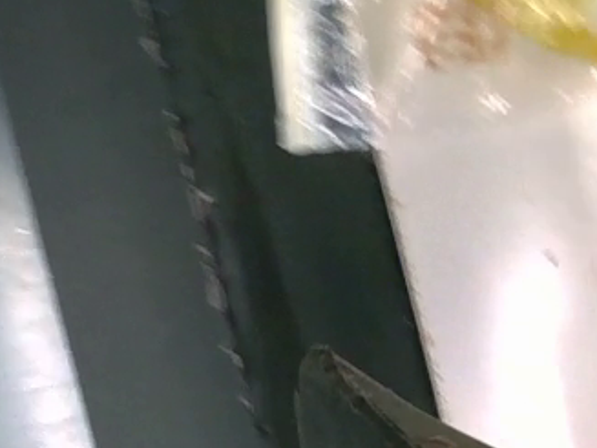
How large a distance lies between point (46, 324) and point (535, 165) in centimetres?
18.3

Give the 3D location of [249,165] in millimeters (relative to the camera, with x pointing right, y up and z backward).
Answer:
(-18, 20, -276)

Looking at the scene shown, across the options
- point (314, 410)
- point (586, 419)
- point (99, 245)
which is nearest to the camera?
point (314, 410)

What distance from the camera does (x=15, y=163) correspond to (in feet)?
0.968

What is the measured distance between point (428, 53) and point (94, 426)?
18.3 centimetres

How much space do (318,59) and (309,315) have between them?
0.085 m

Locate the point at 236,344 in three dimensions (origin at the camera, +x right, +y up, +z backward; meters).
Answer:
(-0.023, -0.043, -0.284)

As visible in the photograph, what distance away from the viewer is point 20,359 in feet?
0.997

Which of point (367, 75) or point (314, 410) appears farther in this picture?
point (367, 75)

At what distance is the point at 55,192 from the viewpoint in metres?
0.293

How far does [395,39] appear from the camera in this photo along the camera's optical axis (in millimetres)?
260

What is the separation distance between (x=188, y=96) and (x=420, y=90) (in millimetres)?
77

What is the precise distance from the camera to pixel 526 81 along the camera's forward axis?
0.254 m

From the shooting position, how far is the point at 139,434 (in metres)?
0.296

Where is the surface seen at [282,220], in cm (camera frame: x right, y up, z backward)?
(-0.7, 0.1, -27.5)

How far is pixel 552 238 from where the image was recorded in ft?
0.846

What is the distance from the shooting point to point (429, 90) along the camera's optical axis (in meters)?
0.260

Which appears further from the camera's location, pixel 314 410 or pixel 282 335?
pixel 282 335

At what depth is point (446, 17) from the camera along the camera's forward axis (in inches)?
8.91

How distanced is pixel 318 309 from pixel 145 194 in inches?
2.93

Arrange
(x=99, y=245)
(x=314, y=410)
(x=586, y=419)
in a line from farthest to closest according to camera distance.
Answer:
(x=99, y=245), (x=586, y=419), (x=314, y=410)

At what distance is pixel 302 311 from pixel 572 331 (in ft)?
0.272

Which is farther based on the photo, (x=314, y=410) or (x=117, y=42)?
(x=117, y=42)
